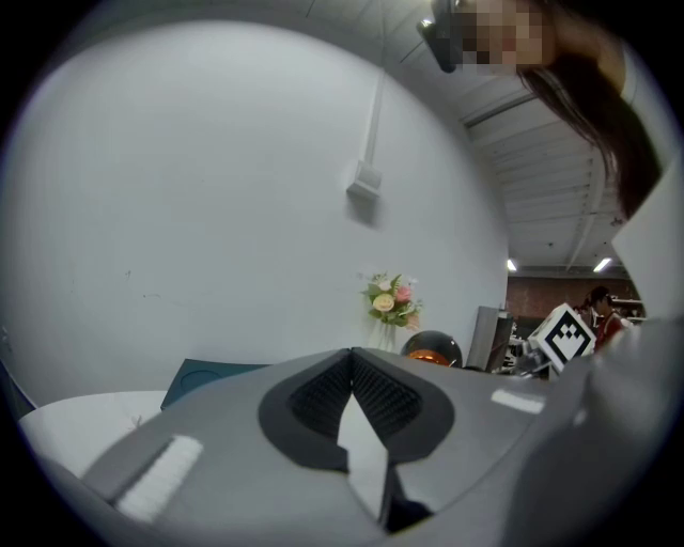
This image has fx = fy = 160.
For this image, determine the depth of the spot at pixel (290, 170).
347 millimeters
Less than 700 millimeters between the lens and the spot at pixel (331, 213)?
yes
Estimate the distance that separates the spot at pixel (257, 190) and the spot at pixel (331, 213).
187 millimeters
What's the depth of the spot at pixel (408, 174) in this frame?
524 millimeters
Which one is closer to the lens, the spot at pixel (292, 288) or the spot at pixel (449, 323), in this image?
the spot at pixel (292, 288)
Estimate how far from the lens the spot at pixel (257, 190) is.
316 millimeters
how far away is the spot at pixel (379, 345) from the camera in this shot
350 millimeters
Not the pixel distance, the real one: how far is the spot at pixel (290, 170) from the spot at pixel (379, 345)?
473 millimeters
